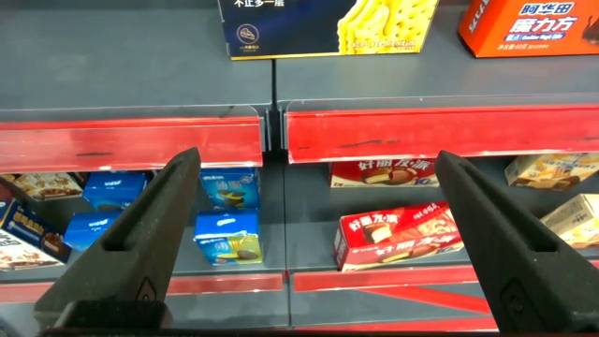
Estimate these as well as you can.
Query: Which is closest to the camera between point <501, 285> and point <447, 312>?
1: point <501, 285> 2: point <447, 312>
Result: 1
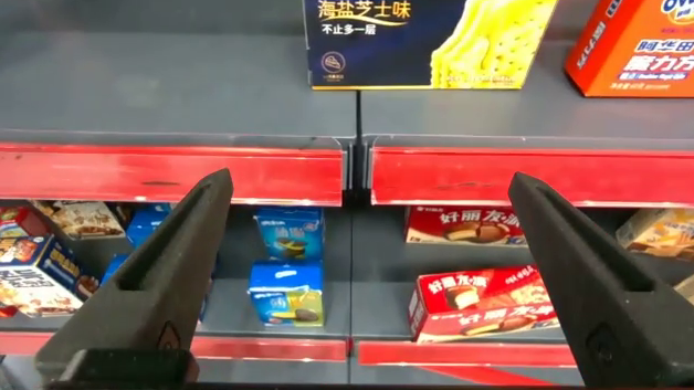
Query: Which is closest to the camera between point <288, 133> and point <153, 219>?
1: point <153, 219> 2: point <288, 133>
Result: 2
